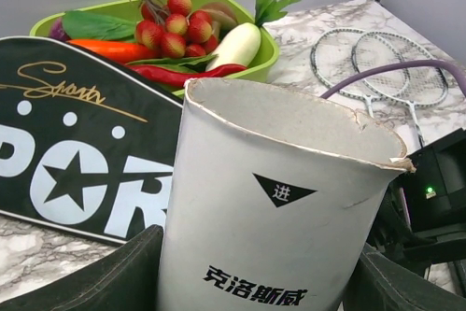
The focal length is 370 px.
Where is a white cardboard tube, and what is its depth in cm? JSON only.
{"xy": [268, 196], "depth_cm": 8.4}
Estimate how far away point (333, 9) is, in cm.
86.7
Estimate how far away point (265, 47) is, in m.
0.624
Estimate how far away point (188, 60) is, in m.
0.583
